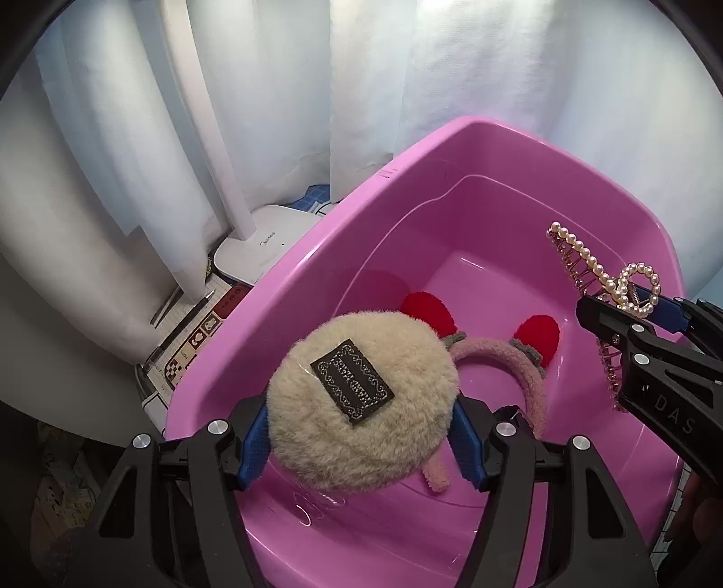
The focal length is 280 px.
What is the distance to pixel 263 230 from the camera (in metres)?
0.373

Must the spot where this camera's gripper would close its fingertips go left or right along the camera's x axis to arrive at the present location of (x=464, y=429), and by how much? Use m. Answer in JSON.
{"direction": "right", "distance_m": 0.034}

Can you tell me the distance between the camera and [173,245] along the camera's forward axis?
0.251 metres

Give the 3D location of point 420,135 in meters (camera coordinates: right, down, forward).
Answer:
(0.061, -0.174, 0.247)

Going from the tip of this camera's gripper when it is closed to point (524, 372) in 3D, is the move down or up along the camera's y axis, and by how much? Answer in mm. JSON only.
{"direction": "down", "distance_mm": 36}

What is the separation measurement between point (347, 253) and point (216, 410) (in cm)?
10.1

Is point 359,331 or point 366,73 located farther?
point 366,73

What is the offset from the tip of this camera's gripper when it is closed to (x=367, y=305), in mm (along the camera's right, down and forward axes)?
(4, -33, 72)

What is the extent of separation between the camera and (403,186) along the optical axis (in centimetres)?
16.4

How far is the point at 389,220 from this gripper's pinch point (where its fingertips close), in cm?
9.7

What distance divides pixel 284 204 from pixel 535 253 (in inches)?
14.59

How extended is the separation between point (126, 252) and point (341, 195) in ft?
1.026

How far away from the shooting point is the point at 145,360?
0.285m

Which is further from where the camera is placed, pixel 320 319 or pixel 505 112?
pixel 505 112

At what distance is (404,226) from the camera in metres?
0.193

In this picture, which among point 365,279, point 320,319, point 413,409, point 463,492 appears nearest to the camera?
point 413,409

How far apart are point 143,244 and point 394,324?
0.354m

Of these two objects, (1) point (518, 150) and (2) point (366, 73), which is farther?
(2) point (366, 73)

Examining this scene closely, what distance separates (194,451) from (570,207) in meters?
0.335

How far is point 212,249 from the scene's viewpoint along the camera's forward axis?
0.365 metres

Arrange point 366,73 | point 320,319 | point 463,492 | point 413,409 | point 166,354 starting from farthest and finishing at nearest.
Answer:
point 166,354 → point 366,73 → point 463,492 → point 320,319 → point 413,409

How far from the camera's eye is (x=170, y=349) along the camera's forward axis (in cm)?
29.3

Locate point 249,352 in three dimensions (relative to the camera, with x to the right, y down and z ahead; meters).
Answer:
(-0.047, 0.021, 0.108)

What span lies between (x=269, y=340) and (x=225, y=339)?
0.86 inches

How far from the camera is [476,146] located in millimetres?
225

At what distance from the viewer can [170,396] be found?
26.6 centimetres

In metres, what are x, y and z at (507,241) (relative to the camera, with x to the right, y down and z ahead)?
(0.174, -0.073, 0.294)
